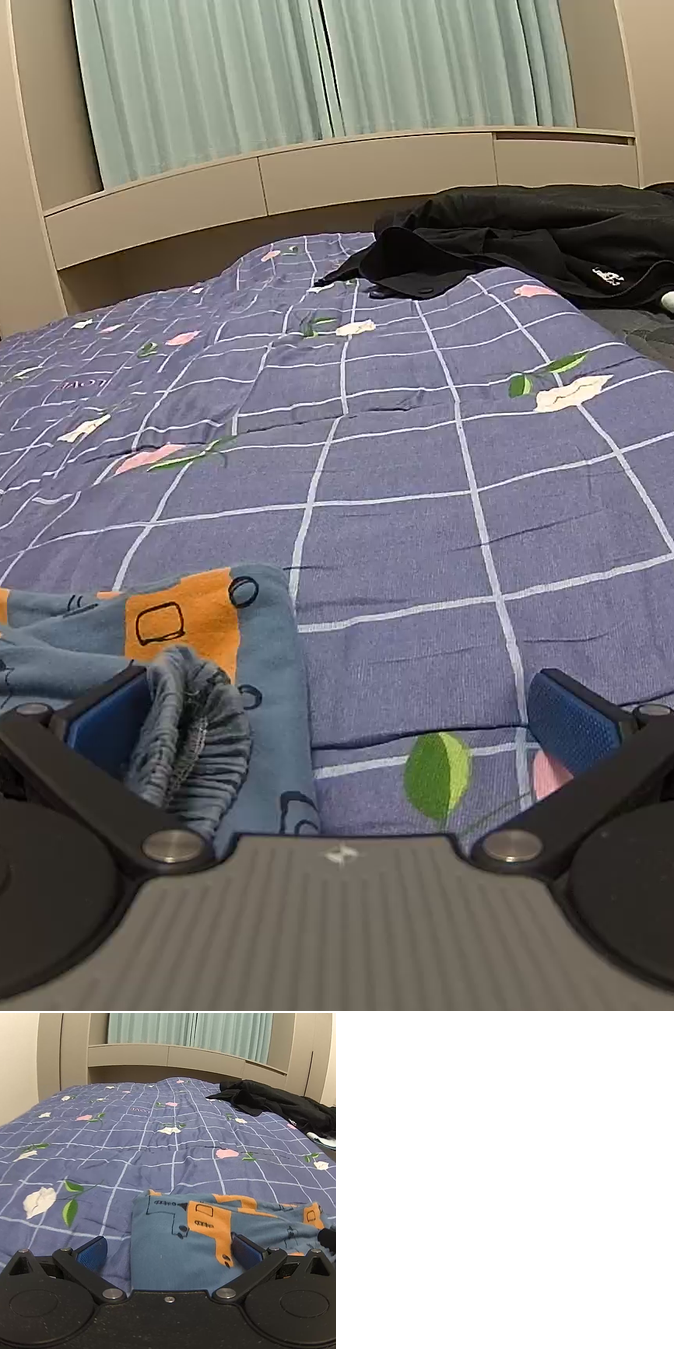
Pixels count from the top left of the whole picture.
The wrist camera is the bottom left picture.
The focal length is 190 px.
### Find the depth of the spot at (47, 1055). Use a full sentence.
In this image, the depth of the spot at (47, 1055) is roughly 1233 mm.

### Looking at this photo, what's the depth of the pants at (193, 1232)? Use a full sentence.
Measured from the camera, the pants at (193, 1232) is 132 mm away.

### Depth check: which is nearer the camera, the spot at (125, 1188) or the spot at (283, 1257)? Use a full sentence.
Of the two, the spot at (125, 1188) and the spot at (283, 1257), the one nearest the camera is the spot at (283, 1257).

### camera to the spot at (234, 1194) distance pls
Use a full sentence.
The camera is separated from the spot at (234, 1194) by 207 mm.

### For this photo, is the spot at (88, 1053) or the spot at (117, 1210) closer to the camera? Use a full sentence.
Of the spot at (117, 1210) and the spot at (88, 1053), the one nearer the lens is the spot at (117, 1210).

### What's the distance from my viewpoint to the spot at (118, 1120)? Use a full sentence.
The range from the camera to the spot at (118, 1120) is 428 mm.

